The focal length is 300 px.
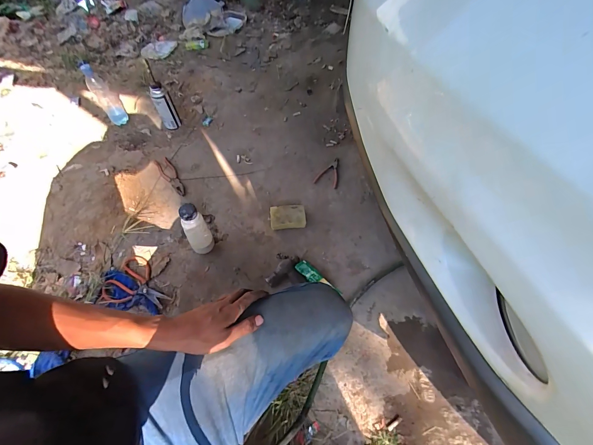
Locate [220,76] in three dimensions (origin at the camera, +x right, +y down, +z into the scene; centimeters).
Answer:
(-37.0, -71.9, 144.9)

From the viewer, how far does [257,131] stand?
1.19 m

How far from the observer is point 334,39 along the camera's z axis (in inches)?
53.98

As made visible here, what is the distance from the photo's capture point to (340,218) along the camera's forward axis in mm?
920

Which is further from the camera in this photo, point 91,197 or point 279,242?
point 91,197

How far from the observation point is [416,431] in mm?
616

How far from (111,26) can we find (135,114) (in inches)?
36.98

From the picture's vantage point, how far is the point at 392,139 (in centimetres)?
43.8

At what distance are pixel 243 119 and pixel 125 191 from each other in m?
0.54

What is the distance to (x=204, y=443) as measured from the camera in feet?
1.37

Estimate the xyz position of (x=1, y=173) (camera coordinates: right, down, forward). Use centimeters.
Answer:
(-107.8, -17.9, 108.0)

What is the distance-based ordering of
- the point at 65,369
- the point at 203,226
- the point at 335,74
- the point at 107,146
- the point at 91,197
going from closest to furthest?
the point at 65,369, the point at 203,226, the point at 91,197, the point at 107,146, the point at 335,74

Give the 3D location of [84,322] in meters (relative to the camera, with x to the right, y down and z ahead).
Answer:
(-0.290, 0.136, 0.403)

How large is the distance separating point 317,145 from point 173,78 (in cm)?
88.7

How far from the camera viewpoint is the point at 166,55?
1583mm

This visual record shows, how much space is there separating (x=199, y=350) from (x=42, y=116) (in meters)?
1.51

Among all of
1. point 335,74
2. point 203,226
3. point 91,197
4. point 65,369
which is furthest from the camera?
point 335,74

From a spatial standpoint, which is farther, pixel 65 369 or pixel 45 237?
pixel 45 237

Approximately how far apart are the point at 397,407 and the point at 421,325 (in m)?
0.20

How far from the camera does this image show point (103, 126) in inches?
50.43

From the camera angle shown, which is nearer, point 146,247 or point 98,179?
point 146,247

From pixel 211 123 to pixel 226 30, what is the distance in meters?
0.83

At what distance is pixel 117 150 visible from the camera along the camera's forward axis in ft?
3.81
